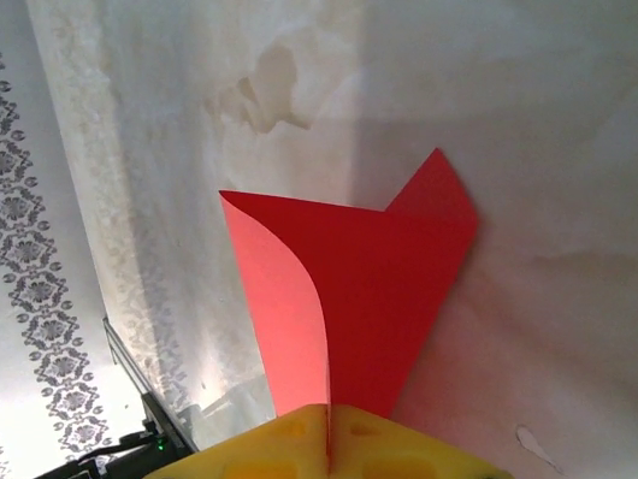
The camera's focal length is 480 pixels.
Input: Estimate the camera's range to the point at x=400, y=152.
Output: ~11.8 cm
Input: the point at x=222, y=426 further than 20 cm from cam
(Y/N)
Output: Y
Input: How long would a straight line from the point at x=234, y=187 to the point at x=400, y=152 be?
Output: ~10.2 cm
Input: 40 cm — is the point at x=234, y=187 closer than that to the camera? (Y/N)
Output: Y
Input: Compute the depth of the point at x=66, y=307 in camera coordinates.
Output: ~66.2 cm
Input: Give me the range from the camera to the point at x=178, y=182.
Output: ~26.1 cm
